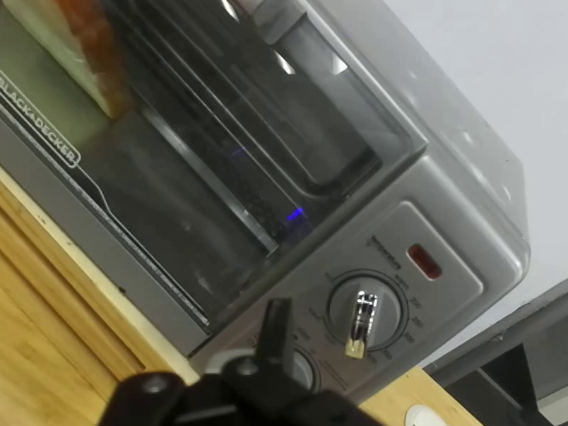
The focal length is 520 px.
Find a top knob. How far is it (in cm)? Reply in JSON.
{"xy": [363, 314], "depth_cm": 24.6}
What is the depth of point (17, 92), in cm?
26.4
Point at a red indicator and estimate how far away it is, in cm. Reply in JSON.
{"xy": [424, 262], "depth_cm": 25.1}
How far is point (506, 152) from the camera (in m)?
0.380
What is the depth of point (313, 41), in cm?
23.9
